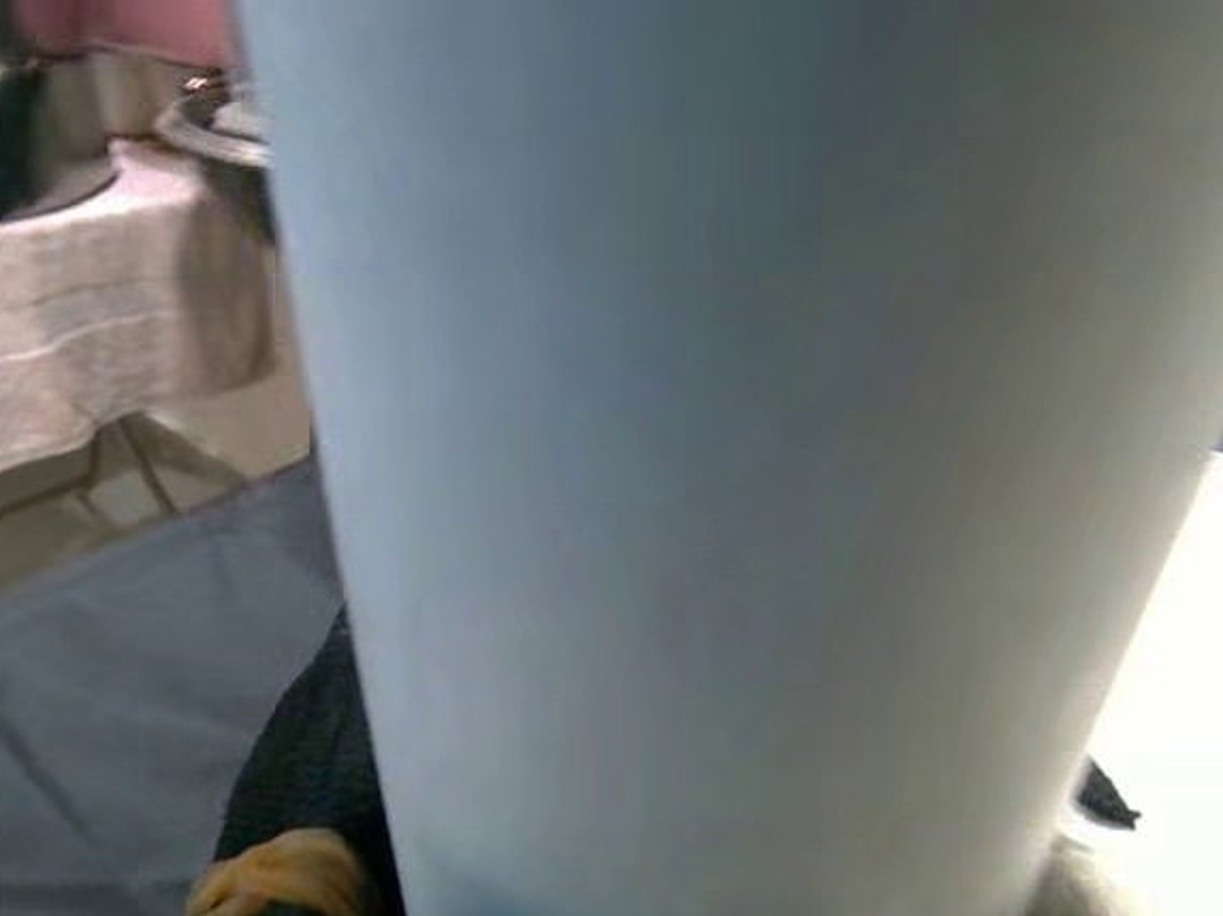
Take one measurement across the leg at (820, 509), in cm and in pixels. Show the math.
Real size ≈ 5.2 cm
Edge pixels: (329, 509), (1187, 509)
Apparent size = 1187 - 329 = 858 px
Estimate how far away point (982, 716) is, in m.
0.051
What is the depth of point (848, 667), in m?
0.048
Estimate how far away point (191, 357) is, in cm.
71.0
